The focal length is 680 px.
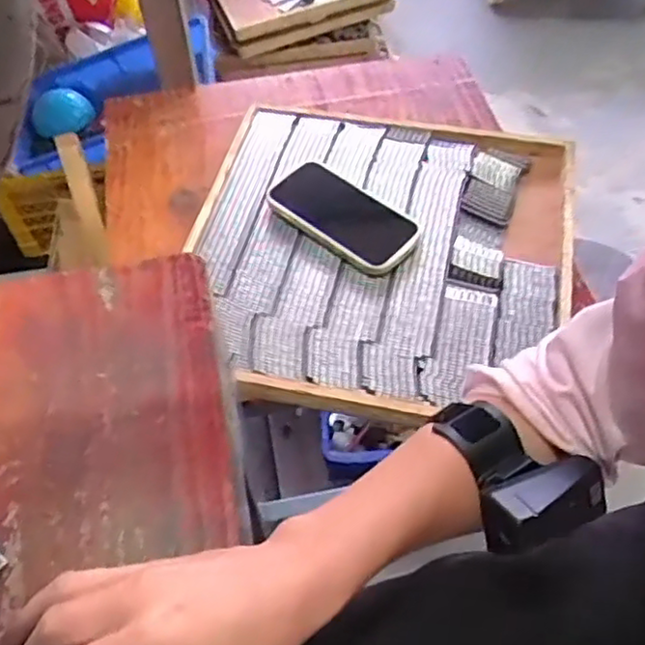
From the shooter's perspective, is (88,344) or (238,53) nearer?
(88,344)

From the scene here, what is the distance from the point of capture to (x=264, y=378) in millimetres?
632

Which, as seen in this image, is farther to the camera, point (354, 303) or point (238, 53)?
point (238, 53)

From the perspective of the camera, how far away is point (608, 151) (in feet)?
5.383

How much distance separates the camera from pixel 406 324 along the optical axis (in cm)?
67.0

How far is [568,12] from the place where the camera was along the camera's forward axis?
1772mm

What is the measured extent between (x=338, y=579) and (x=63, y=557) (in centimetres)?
14.6

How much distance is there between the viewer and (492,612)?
1.322ft

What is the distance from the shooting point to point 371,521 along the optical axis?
341 mm

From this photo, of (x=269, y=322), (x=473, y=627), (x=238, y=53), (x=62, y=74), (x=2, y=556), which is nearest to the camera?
(x=2, y=556)

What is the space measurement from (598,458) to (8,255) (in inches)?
45.63

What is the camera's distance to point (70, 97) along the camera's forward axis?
4.130 ft

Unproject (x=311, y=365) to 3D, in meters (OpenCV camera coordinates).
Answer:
(-0.010, 0.040, 0.642)

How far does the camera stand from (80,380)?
41.7cm

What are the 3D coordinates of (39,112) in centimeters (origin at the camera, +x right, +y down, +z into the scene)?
(-53.4, -39.6, 128.7)

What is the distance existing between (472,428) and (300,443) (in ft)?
2.516

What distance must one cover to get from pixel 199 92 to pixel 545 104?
1.045 metres

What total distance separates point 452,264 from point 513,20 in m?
1.393

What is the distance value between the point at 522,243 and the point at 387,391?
25.4 centimetres

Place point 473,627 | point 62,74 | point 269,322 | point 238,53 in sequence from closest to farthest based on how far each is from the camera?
1. point 473,627
2. point 269,322
3. point 62,74
4. point 238,53

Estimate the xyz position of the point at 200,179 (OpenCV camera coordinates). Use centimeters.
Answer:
(-14.8, -17.3, 82.6)

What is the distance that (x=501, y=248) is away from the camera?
738 millimetres

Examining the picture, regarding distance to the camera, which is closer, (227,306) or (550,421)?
(550,421)
